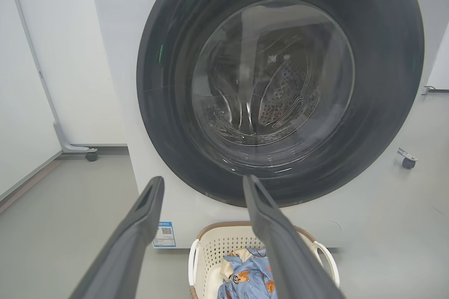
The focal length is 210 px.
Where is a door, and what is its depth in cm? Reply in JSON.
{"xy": [166, 125], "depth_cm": 40.4}
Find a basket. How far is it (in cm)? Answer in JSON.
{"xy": [215, 245], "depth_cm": 53.7}
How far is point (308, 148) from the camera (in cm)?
43.7
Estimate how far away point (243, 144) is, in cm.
47.8
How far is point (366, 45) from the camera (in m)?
0.332
